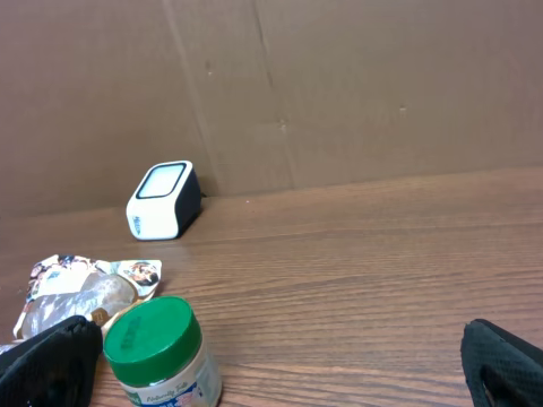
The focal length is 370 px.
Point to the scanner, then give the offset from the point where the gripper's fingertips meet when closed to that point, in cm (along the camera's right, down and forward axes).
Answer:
(164, 200), offset (-16.7, -3.9, 47.5)

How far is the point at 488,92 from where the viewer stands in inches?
20.01

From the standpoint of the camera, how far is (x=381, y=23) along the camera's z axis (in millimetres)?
506

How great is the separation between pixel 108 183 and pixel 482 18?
72.3 centimetres

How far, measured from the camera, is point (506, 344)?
7.5 centimetres

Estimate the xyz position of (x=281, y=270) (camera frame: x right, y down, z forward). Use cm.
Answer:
(1.2, 8.1, 44.4)

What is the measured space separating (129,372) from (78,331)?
0.187 metres

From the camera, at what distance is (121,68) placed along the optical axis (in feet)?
2.125

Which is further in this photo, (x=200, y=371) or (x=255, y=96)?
(x=255, y=96)

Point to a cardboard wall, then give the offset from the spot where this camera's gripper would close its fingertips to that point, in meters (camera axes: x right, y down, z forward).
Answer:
(382, 92), offset (0.166, -0.204, 0.453)

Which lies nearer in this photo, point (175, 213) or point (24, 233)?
point (175, 213)

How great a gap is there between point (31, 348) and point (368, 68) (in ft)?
1.812

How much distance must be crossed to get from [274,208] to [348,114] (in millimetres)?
192

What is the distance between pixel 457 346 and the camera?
29.2 cm

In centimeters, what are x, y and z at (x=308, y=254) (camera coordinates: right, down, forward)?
(4.7, 6.5, 46.1)

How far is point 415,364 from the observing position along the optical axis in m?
0.288

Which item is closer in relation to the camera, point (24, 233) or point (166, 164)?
point (166, 164)

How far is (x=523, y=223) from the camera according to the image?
1.364 ft

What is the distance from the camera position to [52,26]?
64.8cm
